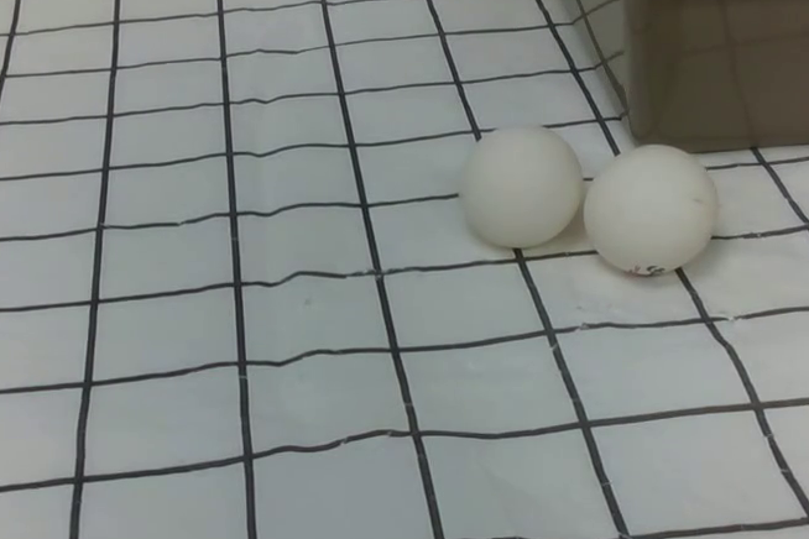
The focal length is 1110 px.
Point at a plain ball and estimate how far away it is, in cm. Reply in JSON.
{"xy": [522, 190], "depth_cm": 36.1}
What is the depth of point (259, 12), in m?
0.519
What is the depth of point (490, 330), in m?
0.351
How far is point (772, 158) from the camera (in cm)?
41.0
